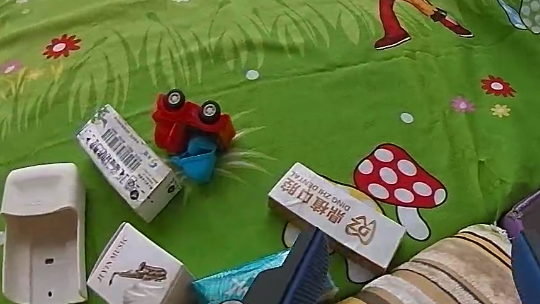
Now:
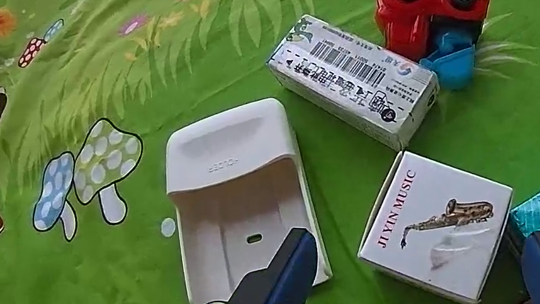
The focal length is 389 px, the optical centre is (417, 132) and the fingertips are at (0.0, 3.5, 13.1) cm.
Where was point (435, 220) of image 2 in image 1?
[131, 272]
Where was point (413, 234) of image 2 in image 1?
[117, 278]
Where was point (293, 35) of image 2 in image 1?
[96, 119]
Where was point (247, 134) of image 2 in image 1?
[52, 185]
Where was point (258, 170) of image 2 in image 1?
[53, 213]
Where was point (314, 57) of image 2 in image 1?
[103, 139]
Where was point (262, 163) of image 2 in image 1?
[55, 209]
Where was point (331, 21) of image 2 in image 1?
[125, 112]
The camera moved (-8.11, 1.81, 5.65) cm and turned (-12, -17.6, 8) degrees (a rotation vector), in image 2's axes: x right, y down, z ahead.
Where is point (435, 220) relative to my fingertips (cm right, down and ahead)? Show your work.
Same point in image 1: (131, 272)
Lens distortion: too large to triangulate
Depth by eye ≈ 12.1 cm
Right of the camera = (x - centre x) × depth / focal length = (435 - 417) × 12.1 / 389 = 0.6 cm
Down from the camera = (y - centre y) × depth / focal length = (220 - 132) × 12.1 / 389 = 2.7 cm
From the fingertips = (right, down, depth) - fingertips = (0.6, 2.7, 12.1) - (0.0, 3.5, 13.1) = (0.6, -0.8, -1.0) cm
Between the fingers? yes
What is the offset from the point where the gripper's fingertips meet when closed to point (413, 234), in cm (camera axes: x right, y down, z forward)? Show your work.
Same point in image 1: (117, 278)
Lens distortion: too large to triangulate
Depth by eye ≈ 12.0 cm
Right of the camera = (x - centre x) × depth / focal length = (413 - 417) × 12.0 / 389 = -0.1 cm
Down from the camera = (y - centre y) × depth / focal length = (234 - 132) × 12.0 / 389 = 3.1 cm
From the fingertips = (right, down, depth) - fingertips = (-0.1, 3.1, 12.0) - (0.0, 3.5, 13.1) = (-0.1, -0.4, -1.1) cm
Between the fingers? yes
